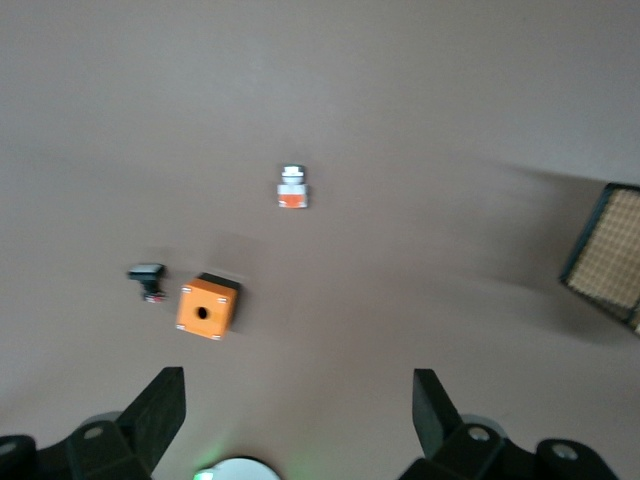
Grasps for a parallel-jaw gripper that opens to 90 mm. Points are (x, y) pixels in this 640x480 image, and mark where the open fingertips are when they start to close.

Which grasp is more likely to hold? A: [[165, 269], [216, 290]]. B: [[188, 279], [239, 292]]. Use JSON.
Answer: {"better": "B", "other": "finger_hits_object"}

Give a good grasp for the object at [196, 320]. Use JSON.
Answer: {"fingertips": [[189, 278], [239, 300]]}

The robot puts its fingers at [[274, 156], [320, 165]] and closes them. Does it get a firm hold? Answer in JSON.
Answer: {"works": false, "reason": "slips"}

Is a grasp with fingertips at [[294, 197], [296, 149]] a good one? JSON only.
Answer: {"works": false, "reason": "finger_hits_object"}

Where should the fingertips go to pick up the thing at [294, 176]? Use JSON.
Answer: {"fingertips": [[276, 185], [313, 185]]}

